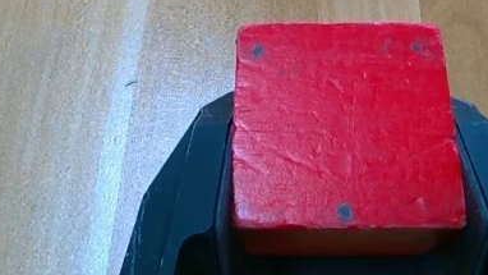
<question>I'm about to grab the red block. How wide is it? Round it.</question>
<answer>4 cm</answer>
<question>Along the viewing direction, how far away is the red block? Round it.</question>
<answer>9 cm</answer>
